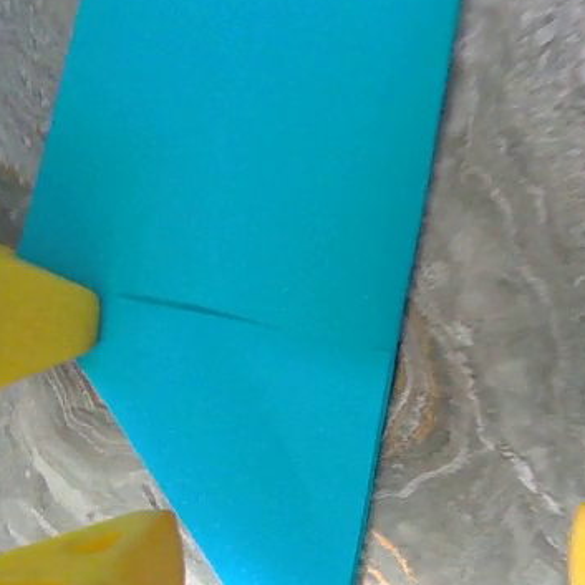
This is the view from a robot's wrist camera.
From the tips of the fingers, how far forward along the approach axis is the blue paper near (232, 178)?
Answer:
The remaining forward travel before the fingers are even with the blue paper near (232, 178) is 3.8 in.
Identify whether the blue paper near (232, 178) is left or right of the gripper in the image.
Answer:
In this image, the blue paper near (232, 178) sits on the gripper's left.
